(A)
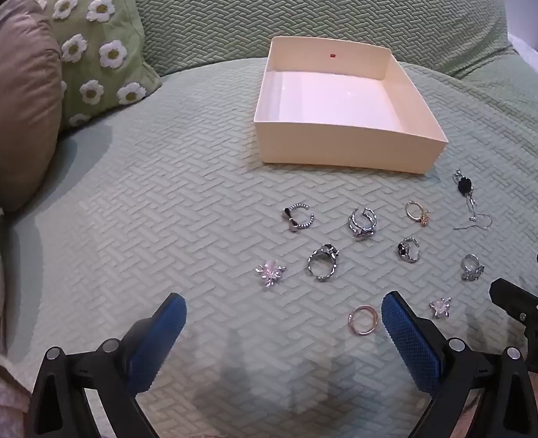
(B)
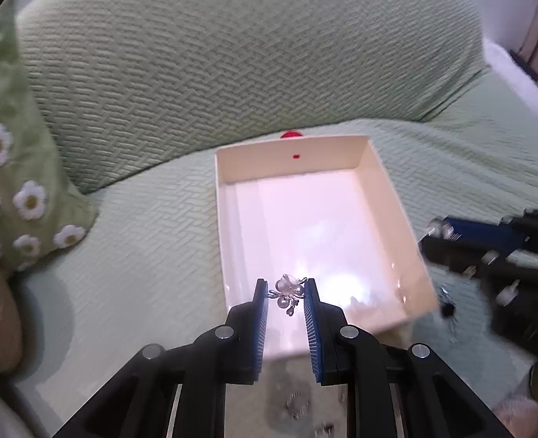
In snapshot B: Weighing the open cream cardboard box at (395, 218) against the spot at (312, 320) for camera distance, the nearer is the spot at (312, 320).
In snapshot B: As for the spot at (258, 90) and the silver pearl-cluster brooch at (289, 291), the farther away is the spot at (258, 90).
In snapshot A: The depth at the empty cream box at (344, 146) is 18.7 cm.
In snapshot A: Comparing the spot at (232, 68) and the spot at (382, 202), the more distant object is the spot at (232, 68).
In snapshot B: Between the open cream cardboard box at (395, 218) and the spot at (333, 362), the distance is 18.8 cm.
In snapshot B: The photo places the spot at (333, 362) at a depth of 6.5 cm.
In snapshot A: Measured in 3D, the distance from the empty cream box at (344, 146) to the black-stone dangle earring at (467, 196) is 15.3 cm.
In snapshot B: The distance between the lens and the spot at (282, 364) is 18.5 cm.
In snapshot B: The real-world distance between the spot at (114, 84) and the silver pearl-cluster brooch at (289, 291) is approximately 30.5 cm.
